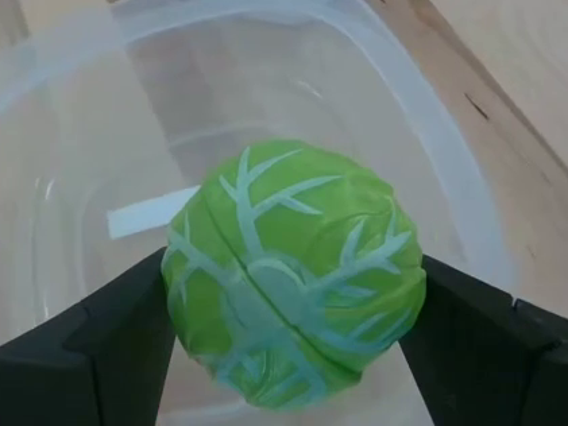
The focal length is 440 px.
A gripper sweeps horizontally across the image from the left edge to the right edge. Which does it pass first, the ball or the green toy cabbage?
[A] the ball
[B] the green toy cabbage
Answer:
A
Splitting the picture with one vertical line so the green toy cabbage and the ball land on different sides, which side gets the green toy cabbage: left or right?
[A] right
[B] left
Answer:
A
